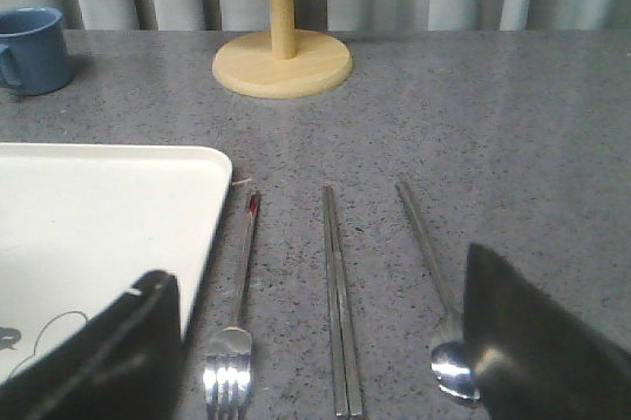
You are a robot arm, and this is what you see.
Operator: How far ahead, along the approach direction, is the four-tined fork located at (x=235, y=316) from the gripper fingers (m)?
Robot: 0.186 m
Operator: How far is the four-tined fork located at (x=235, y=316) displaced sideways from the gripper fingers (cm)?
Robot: 5.1 cm to the left
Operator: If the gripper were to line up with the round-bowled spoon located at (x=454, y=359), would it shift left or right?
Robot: Right
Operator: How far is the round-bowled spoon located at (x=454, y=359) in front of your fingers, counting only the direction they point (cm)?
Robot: 15.9 cm
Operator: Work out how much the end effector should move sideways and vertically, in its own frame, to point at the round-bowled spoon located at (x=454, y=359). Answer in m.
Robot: 0.072 m to the right / 0.147 m down
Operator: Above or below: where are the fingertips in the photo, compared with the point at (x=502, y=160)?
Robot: Below
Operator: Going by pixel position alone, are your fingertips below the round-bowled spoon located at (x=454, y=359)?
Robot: No
